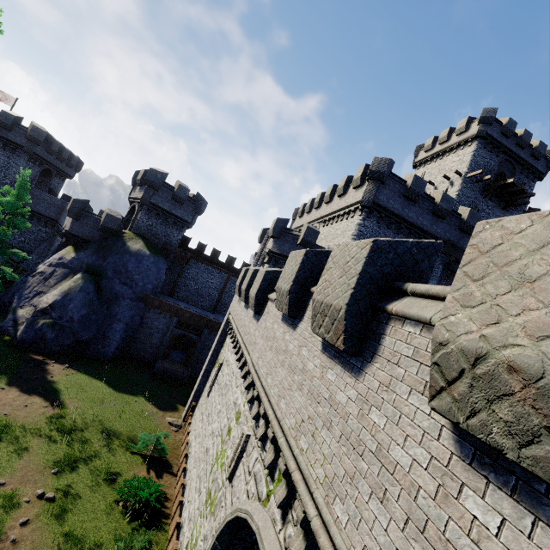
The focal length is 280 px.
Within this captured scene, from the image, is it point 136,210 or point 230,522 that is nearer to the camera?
point 230,522

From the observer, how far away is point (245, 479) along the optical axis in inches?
285

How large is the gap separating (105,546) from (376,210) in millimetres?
23365

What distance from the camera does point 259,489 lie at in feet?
20.7

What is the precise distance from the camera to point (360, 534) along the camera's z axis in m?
2.96

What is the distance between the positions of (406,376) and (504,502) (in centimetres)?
134

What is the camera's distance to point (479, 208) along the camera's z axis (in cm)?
3080

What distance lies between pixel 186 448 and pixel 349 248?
1579 cm

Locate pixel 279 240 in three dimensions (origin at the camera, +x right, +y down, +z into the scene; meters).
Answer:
(0.46, -3.36, 26.52)

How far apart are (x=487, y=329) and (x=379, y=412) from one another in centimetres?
187

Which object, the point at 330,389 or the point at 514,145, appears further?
the point at 514,145

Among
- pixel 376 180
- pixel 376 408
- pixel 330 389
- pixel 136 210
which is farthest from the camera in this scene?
pixel 136 210

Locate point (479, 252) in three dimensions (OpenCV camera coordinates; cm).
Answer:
(181, -20, 243)

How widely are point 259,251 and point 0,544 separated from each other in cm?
2649

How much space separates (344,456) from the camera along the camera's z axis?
364cm

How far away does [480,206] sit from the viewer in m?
30.8

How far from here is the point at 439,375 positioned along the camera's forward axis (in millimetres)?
2439

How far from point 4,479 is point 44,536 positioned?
3.07m

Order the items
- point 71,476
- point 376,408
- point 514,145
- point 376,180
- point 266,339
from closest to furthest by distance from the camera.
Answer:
1. point 376,408
2. point 266,339
3. point 71,476
4. point 376,180
5. point 514,145

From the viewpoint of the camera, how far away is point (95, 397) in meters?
17.5

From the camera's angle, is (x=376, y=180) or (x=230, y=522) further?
(x=376, y=180)

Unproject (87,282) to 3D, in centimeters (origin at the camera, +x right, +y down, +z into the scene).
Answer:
(-1550, 60, 2270)

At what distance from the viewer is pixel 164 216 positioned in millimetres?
29625
